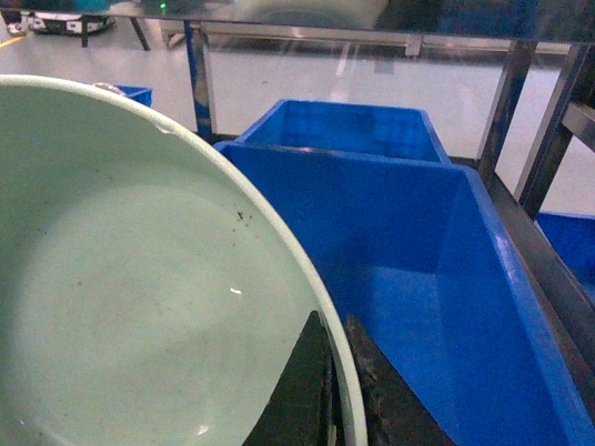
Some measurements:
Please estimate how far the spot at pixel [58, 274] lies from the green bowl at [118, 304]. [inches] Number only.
0.7
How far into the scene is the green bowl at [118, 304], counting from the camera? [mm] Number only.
118
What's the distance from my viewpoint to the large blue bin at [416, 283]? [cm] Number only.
63.6
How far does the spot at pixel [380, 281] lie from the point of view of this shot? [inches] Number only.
25.2
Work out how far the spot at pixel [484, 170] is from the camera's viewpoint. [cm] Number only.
98.0
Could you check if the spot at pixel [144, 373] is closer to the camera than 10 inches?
yes
